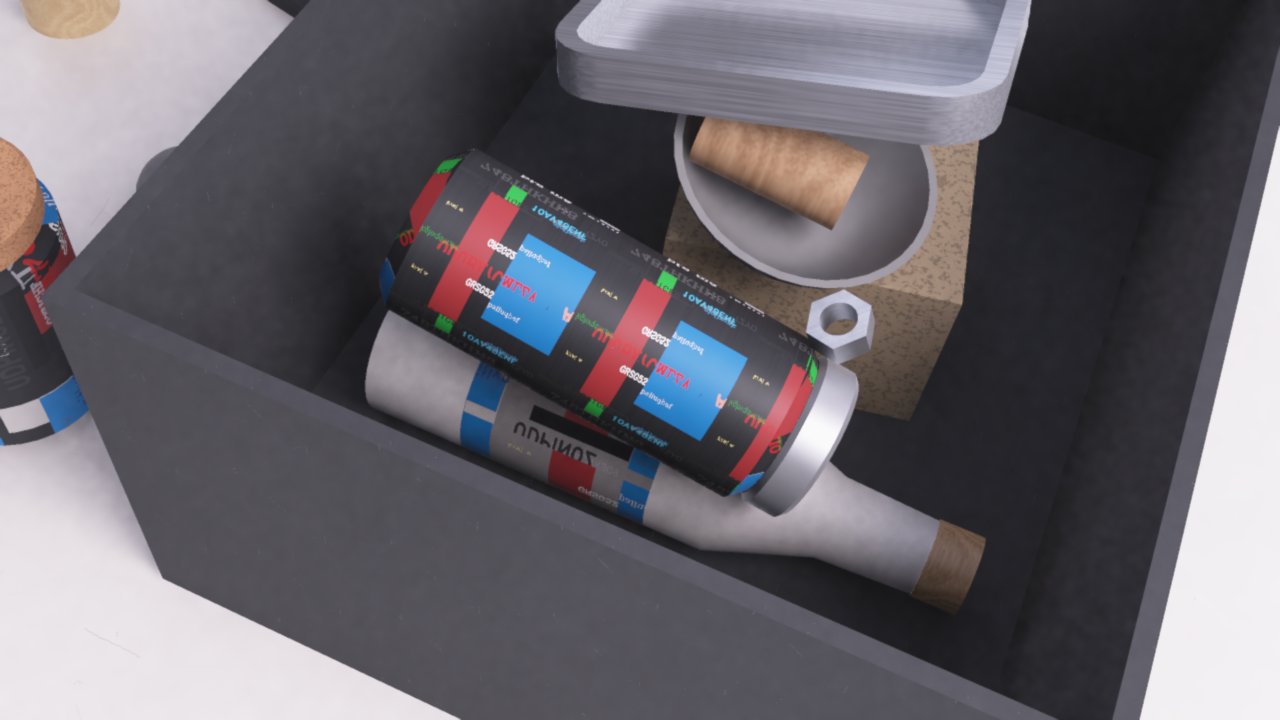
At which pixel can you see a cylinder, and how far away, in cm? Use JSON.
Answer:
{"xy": [783, 165], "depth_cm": 47.9}

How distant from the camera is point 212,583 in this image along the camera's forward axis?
492 millimetres

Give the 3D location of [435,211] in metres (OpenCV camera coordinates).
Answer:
(-0.063, -0.046, 0.428)

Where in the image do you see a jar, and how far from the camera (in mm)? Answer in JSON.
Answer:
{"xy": [617, 333], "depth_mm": 432}

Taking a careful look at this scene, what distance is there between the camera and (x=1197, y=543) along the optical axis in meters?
0.56

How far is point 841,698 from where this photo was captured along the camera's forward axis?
0.35m

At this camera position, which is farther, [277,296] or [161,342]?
[277,296]

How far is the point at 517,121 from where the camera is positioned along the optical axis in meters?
0.66

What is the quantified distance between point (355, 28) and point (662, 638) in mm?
235

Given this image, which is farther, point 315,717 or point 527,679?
point 315,717

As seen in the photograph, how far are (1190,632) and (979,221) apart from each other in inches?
8.19

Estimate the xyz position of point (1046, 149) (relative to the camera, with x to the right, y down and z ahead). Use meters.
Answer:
(0.197, -0.102, 0.676)

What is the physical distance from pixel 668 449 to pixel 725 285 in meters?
0.10

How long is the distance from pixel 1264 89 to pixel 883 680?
26.4cm

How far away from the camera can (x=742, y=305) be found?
0.45 meters

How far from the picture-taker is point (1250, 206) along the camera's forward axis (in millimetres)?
432

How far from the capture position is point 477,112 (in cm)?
61.4

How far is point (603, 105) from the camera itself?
0.67m
